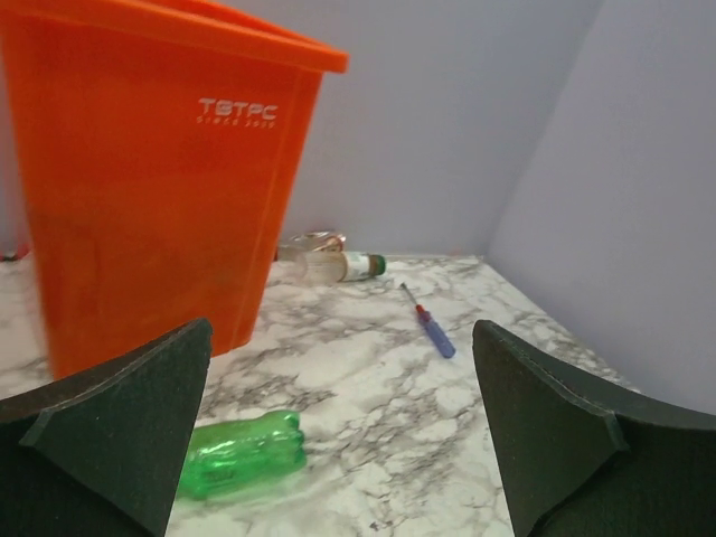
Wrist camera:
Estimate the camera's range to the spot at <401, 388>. about 60.5 cm
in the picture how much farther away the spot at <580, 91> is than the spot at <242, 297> about 36.0 cm
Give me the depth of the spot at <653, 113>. about 77.3 cm
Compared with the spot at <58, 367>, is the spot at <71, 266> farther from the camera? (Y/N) N
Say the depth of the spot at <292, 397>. about 53.7 cm
